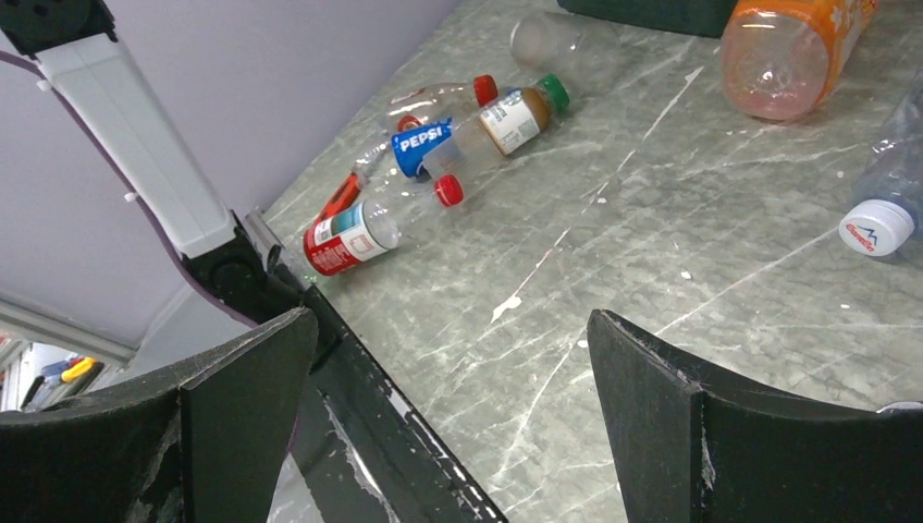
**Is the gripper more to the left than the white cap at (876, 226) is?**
yes

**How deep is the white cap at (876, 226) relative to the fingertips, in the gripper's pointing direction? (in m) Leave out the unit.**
0.112

